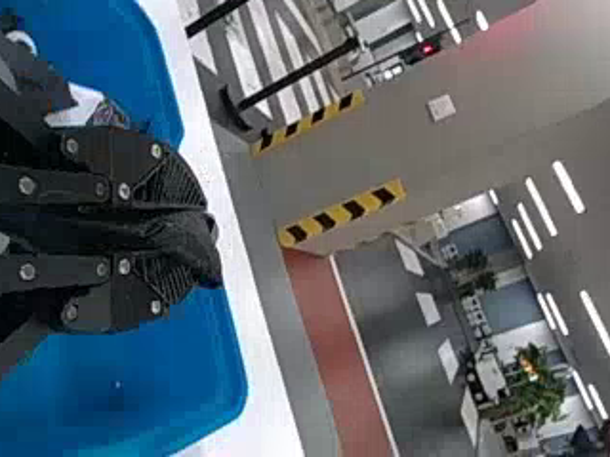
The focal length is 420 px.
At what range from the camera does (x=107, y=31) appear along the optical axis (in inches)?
12.91

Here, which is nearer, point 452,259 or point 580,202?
point 580,202

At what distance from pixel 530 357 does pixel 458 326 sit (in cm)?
178.8

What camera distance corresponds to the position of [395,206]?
8.110 ft

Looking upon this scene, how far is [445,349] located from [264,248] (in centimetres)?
580.0

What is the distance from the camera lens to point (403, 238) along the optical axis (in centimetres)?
759.2

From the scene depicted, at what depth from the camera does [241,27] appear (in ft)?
11.699

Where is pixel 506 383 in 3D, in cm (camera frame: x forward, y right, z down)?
(813.5, 411.3, 318.1)

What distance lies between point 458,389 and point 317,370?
5.268 meters

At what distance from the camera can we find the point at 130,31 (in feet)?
1.070

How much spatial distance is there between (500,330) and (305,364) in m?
11.328

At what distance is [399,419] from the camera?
10.868ft

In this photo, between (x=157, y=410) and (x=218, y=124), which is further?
(x=218, y=124)

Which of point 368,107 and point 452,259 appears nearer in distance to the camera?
point 368,107

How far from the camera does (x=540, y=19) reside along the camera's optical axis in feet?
6.865

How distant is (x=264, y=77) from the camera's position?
3.571 metres

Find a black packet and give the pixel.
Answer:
[180,237]

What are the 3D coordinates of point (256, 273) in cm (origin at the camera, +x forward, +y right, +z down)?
(212.2, -24.0, 22.7)
